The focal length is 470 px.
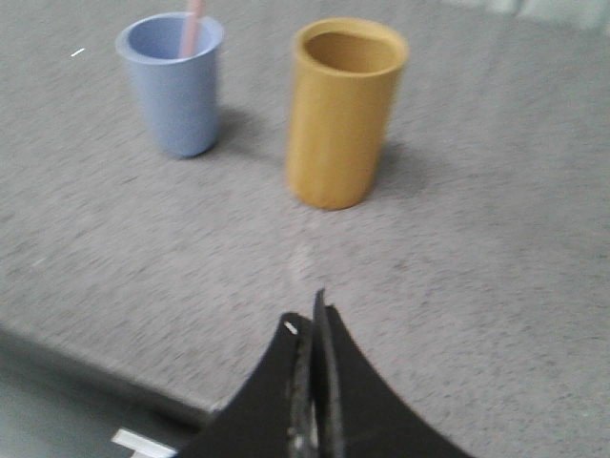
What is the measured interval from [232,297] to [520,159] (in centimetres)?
31.5

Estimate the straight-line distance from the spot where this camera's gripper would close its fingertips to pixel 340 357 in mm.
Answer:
29

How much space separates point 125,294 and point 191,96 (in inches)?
6.53

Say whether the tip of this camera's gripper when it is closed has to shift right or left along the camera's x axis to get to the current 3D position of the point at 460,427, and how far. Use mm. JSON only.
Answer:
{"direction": "right", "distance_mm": 95}

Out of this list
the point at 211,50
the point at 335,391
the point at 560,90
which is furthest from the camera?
the point at 560,90

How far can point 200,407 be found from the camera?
0.30m

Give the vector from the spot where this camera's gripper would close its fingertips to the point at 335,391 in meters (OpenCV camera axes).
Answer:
(0.003, -0.003, -0.039)

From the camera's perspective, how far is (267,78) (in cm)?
54.3

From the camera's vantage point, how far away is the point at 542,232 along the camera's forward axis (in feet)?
1.32

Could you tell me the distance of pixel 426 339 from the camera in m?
0.33

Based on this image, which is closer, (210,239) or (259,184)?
(210,239)

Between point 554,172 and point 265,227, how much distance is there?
0.937 feet

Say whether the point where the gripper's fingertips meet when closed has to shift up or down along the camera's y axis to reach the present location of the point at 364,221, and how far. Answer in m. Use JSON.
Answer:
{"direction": "up", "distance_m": 0.029}

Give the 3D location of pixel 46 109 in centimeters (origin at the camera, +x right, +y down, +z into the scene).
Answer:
(-26.4, -11.2, 48.8)

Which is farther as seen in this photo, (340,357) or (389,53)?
(389,53)

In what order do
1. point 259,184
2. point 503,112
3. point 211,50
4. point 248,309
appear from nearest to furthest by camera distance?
point 248,309 < point 211,50 < point 259,184 < point 503,112

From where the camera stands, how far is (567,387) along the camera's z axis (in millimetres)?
312

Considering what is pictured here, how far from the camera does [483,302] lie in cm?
35.4

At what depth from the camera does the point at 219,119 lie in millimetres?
488

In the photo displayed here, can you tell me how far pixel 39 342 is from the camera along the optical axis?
0.32 meters

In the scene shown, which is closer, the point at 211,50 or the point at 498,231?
the point at 211,50

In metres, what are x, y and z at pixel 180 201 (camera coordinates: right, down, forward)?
(-0.106, -0.014, 0.409)

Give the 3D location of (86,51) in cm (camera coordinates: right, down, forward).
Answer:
(-25.8, -19.9, 56.6)

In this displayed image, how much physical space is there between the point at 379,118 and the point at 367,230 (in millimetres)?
96

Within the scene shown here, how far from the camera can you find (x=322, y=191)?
15.44 inches

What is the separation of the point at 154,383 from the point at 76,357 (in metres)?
0.06
